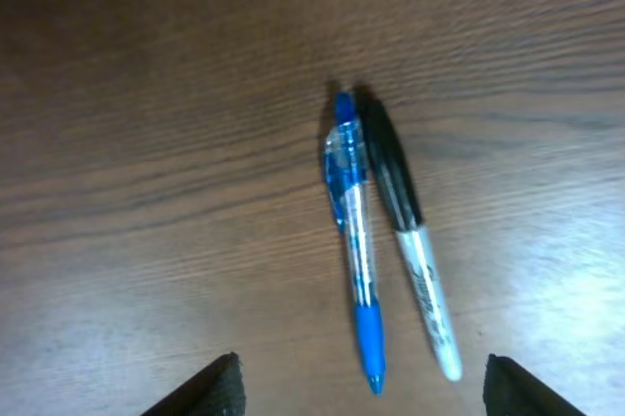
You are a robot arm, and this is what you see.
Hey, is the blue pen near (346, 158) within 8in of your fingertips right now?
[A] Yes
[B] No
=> A
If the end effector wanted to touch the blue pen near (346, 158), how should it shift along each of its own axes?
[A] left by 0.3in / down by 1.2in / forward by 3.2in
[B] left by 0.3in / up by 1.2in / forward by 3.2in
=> B
